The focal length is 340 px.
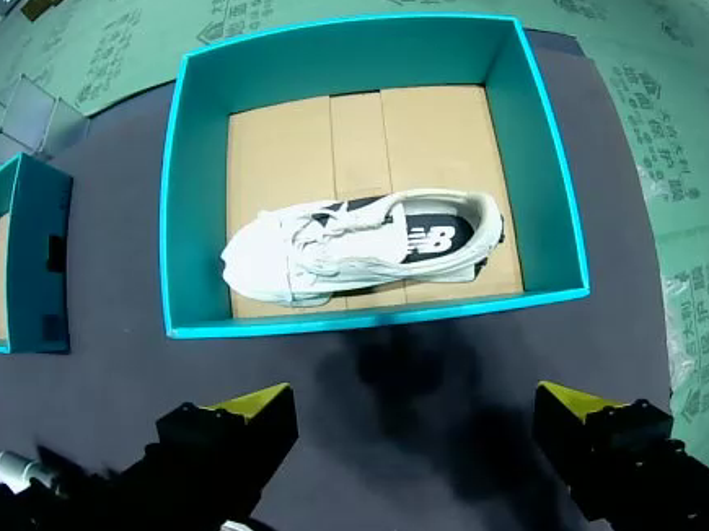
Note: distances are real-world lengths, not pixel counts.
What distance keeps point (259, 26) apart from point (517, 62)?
62.47 inches

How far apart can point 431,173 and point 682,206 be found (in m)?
1.611

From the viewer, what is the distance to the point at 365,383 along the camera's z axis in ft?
1.262

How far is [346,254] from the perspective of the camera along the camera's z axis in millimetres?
300

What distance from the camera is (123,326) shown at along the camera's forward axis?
1.392 ft

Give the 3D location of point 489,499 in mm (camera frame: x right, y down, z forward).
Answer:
(162, 309, 350)

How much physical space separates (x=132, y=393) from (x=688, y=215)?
2.076 meters

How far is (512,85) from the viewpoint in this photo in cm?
31.8

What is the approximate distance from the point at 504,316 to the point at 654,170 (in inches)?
58.97

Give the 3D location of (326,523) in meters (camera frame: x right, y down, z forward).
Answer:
(-0.054, 0.341, 0.366)

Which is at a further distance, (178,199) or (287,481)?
(287,481)

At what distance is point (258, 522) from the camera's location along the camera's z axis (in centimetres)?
37.4

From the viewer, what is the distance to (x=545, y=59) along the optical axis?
1.351 feet

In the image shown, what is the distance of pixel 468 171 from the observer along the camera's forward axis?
0.395m

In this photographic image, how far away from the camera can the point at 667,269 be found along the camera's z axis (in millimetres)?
1050

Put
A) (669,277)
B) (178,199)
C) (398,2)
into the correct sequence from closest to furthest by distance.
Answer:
(178,199) → (669,277) → (398,2)

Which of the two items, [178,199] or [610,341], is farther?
[610,341]

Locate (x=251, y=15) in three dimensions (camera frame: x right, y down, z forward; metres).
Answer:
(-0.595, -1.270, 1.392)

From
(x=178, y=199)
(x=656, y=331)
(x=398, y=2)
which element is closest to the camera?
(x=178, y=199)

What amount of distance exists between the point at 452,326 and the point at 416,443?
15.1 cm

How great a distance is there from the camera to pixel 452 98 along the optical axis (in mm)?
406

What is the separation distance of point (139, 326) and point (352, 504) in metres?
0.373
